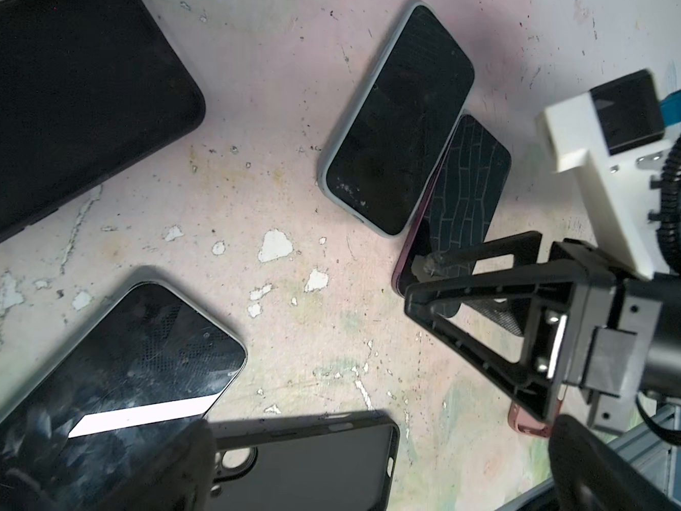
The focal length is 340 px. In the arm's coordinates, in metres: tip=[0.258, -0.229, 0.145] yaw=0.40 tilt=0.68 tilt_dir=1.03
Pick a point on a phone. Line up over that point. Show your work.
Phone: pixel (380, 159)
Where the gripper would land: (251, 308)
Error right in the image ≈ 0.083 m
Error up in the image ≈ 0.086 m
Image right, in the arm's axes = (cos(yaw), sin(yaw)) = (cos(0.40), sin(0.40)) = (0.921, 0.389)
Image up, in the arm's axes = (-sin(yaw), cos(yaw)) = (-0.389, 0.921)
Move = error right × image right + error up × image up = 0.083 × (0.921, 0.389) + 0.086 × (-0.389, 0.921) = (0.043, 0.111) m
Target = tip + move = (0.258, -0.229) + (0.043, 0.111) = (0.301, -0.118) m
Distance to move = √(0.043² + 0.111²) = 0.119 m
Already lined up (within 0.02 m)? 0.119 ≥ 0.02, so no
